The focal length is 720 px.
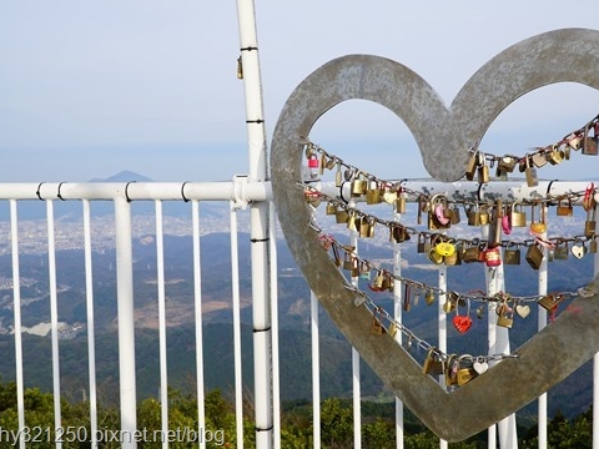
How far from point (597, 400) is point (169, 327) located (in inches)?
59.3

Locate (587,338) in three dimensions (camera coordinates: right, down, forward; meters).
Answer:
(0.75, 0.30, 1.86)

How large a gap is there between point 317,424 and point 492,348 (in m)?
0.67

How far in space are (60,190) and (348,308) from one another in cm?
119

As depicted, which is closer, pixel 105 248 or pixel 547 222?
pixel 547 222

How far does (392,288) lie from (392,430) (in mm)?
1975

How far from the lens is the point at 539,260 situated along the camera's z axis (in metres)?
1.83

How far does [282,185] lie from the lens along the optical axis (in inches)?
91.2

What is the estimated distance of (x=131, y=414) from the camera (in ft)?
8.92

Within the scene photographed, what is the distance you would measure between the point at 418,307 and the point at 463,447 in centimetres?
162

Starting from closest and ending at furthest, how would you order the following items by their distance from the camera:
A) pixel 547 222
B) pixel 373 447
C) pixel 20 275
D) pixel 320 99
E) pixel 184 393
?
pixel 547 222 < pixel 320 99 < pixel 20 275 < pixel 373 447 < pixel 184 393

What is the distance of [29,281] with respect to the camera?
3.10 m

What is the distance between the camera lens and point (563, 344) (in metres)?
1.89

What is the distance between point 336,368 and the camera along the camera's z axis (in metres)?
3.58

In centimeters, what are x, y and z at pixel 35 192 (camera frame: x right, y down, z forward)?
(-98, -12, 273)

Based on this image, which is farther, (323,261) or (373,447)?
(373,447)

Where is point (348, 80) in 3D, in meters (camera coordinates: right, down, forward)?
(0.15, -0.43, 2.13)

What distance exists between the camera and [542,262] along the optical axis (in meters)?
1.92

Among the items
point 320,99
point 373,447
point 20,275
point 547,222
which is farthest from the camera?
point 373,447

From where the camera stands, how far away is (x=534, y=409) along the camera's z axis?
214cm

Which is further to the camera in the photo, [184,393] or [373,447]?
[184,393]

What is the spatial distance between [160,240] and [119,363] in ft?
1.70

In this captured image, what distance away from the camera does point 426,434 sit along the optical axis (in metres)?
3.68
